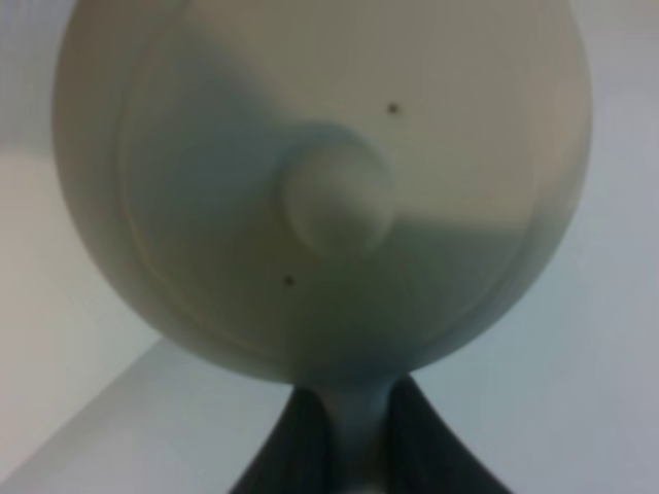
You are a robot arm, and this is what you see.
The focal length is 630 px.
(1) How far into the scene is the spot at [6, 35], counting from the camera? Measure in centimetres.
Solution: 15.5 cm.
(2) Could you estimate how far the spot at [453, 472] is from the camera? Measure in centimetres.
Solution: 8.3 cm.
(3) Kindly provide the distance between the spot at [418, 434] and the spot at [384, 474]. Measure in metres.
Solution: 0.020 m.
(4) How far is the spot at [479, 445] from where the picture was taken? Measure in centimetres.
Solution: 24.7 cm.
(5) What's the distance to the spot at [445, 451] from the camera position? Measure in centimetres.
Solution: 8.9 cm.
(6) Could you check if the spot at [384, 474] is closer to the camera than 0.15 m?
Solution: Yes.
